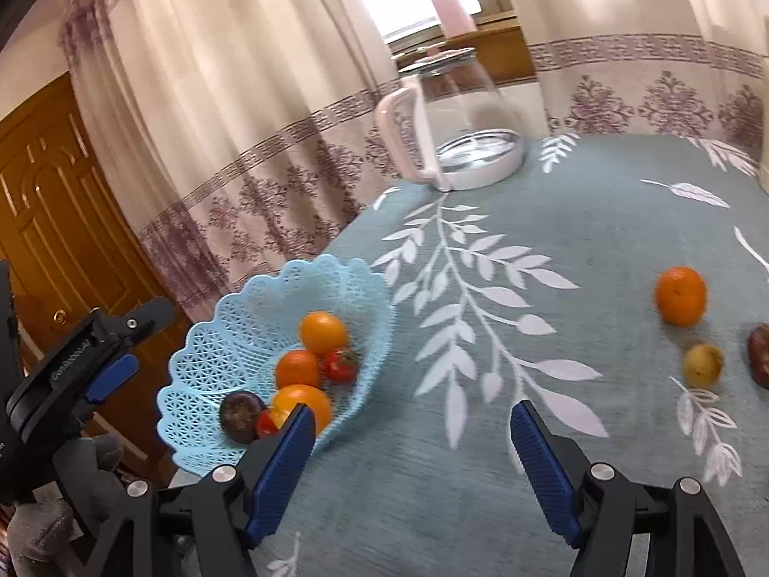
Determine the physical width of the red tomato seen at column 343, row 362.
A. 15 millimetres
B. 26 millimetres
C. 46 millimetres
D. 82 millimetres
B
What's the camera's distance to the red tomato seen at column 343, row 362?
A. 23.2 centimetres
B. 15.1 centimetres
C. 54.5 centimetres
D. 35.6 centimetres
A
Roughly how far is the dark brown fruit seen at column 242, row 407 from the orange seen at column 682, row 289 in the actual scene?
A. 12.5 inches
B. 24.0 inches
A
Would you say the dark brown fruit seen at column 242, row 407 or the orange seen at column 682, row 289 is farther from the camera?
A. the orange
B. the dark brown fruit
B
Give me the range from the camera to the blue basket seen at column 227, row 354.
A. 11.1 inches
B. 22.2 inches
A
